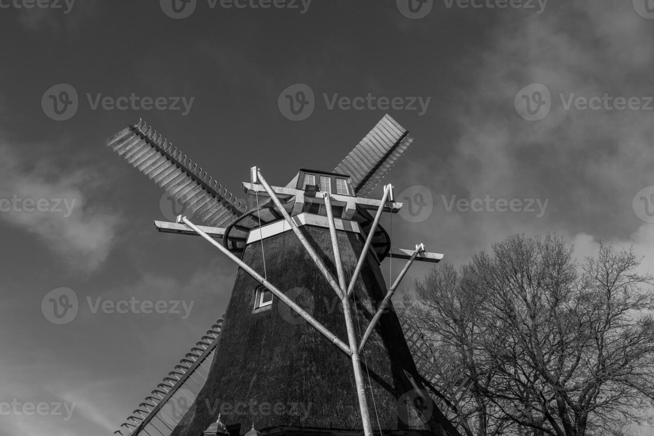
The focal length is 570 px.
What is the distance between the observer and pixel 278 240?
46.0ft

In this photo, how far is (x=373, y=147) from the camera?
18984 mm

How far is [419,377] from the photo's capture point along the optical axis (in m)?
12.8

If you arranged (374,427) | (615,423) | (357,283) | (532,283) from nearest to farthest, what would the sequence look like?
(374,427) < (357,283) < (615,423) < (532,283)

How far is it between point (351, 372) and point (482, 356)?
28.5 feet

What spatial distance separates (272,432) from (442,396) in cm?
551

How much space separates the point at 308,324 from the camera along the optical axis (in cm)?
1167

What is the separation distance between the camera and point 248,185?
13.6 m

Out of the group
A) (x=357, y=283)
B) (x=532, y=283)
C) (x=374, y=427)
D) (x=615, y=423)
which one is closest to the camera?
(x=374, y=427)

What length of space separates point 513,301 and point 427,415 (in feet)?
28.2

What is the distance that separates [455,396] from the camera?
699 inches

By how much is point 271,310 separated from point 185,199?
6.08 meters

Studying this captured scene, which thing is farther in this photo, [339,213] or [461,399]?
[461,399]

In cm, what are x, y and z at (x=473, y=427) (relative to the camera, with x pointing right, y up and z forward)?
(489, -701, 1895)

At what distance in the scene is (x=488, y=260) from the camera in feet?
65.5

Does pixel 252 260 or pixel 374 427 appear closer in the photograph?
pixel 374 427

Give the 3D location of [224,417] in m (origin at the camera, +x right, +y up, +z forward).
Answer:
(-1.93, -3.73, 10.60)

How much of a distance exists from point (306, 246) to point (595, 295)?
33.3 feet

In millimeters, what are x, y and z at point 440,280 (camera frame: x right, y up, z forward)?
(4337, -2377, 21688)

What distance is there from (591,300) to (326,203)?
9822mm

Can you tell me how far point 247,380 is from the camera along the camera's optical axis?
1117 cm

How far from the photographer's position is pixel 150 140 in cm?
1762
